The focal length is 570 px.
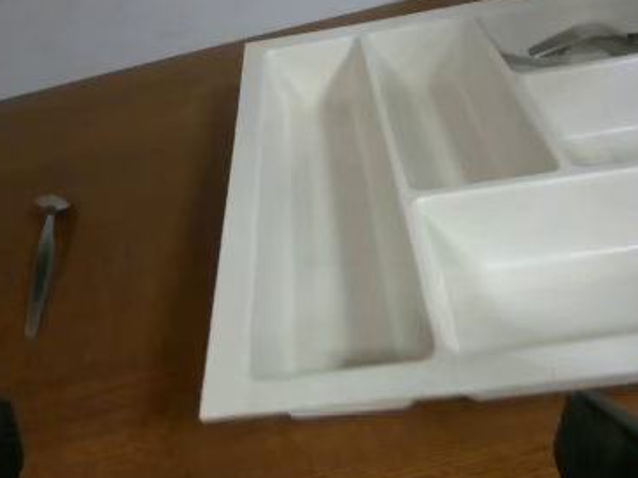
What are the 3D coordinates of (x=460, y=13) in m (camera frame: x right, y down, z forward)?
(0.108, -0.174, 0.437)

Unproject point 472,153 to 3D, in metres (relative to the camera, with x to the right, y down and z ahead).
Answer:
(0.101, -0.057, 0.379)

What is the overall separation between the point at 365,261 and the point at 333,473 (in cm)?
12.1

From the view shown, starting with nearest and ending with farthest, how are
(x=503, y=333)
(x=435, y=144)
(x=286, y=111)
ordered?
(x=503, y=333)
(x=435, y=144)
(x=286, y=111)

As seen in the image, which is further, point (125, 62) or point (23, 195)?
point (125, 62)

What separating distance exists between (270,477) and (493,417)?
0.10 metres

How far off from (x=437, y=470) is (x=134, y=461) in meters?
0.13

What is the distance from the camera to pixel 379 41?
43.9 cm

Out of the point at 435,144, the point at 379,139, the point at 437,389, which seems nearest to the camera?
the point at 437,389

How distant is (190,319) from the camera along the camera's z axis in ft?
1.03

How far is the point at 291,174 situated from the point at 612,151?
0.674 feet

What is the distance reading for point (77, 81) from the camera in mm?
570

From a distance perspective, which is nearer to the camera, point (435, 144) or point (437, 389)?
point (437, 389)

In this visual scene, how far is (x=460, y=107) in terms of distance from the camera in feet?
1.38

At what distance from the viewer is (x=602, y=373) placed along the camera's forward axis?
0.682ft

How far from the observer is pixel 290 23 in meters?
0.58

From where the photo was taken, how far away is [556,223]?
30.5cm

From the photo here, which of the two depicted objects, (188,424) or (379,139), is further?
(379,139)

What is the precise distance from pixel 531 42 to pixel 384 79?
11.7cm

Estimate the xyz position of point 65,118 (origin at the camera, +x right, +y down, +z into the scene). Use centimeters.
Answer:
(-23.4, -11.2, 51.2)

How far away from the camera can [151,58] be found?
57.3 cm

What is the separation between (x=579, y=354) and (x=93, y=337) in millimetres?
243

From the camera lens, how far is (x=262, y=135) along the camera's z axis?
0.33 m
